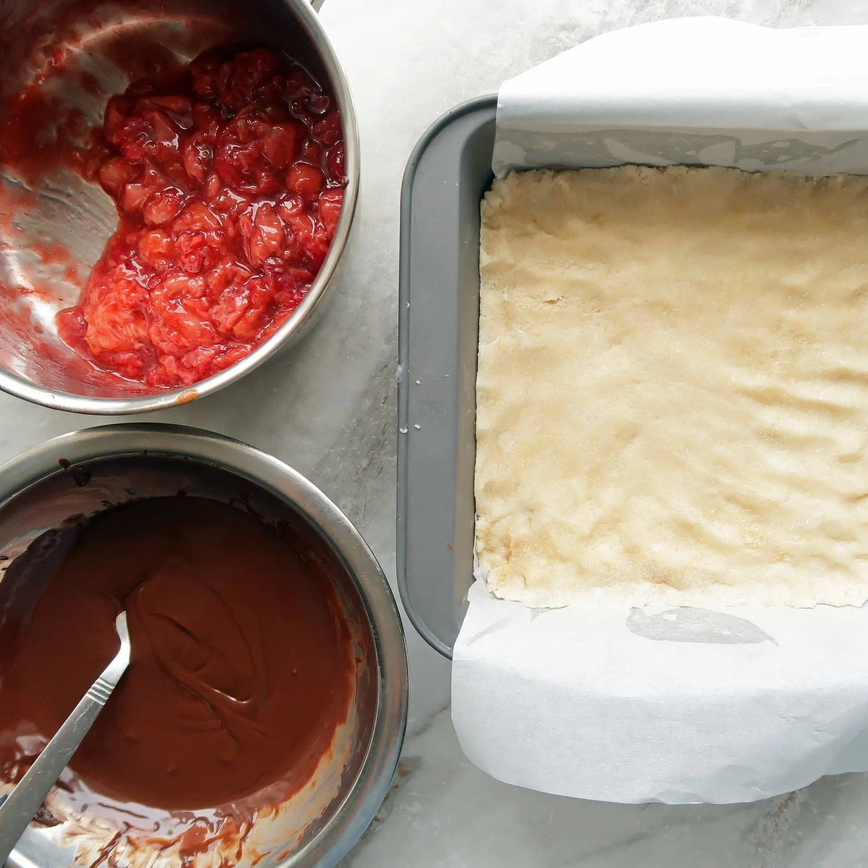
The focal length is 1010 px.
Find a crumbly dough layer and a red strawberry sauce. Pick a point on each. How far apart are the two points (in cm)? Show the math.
Crumbly dough layer: pixel (694, 386), depth ≈ 46.0 cm
Red strawberry sauce: pixel (210, 217), depth ≈ 45.4 cm
Difference in the image plane ≈ 23.2 cm
Depth difference = 46.0 − 45.4 = 0.6 cm
Straight-line distance = √(difference in the image plane² + depth difference²) = √(23.2² + 0.6²) = 23.2 cm
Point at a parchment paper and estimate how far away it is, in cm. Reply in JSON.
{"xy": [732, 656], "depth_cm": 43.2}
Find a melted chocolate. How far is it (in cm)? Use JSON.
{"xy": [189, 653], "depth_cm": 45.2}
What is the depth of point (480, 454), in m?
0.450
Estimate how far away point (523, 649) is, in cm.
42.9
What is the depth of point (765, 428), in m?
0.462
